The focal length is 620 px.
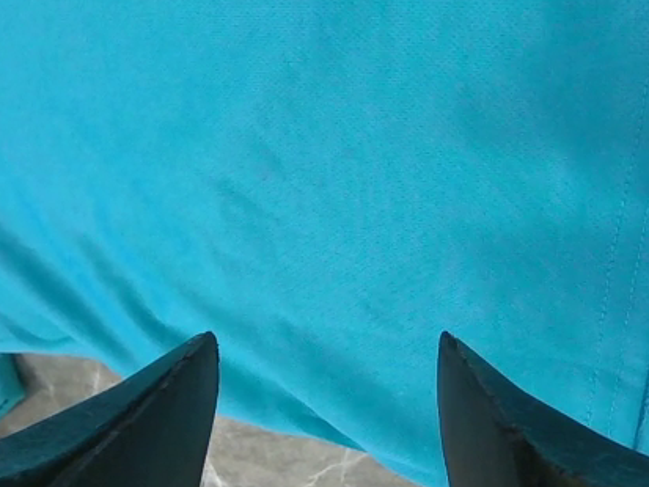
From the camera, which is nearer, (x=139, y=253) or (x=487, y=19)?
(x=487, y=19)

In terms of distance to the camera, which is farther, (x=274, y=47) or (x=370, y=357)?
(x=370, y=357)

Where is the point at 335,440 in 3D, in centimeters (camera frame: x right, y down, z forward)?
(0.5, 8.9, 27.5)

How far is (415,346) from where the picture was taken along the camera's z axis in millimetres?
245

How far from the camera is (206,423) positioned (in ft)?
0.452

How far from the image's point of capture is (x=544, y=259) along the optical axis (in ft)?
0.682

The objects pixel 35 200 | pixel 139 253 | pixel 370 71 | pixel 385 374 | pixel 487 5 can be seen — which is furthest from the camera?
pixel 35 200

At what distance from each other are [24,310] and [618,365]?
303mm

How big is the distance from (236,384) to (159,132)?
0.119m

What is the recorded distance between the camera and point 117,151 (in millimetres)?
277

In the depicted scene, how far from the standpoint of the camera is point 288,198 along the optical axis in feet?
0.807

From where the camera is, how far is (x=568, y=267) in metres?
0.205

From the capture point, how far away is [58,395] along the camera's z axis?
38.5 centimetres

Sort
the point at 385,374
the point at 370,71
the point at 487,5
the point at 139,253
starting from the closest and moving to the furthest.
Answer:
the point at 487,5
the point at 370,71
the point at 385,374
the point at 139,253

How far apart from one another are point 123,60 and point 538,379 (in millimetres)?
207

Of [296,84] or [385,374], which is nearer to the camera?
[296,84]

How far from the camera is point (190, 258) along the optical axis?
27.9cm

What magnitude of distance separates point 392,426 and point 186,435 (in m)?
0.156

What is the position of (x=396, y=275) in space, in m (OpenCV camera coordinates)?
(0.028, 0.013, 0.237)

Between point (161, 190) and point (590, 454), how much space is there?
22.9 centimetres

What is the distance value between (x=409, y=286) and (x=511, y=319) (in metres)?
0.040

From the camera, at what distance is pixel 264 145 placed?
24.2 centimetres

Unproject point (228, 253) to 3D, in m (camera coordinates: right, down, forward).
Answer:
(-0.041, 0.005, 0.269)
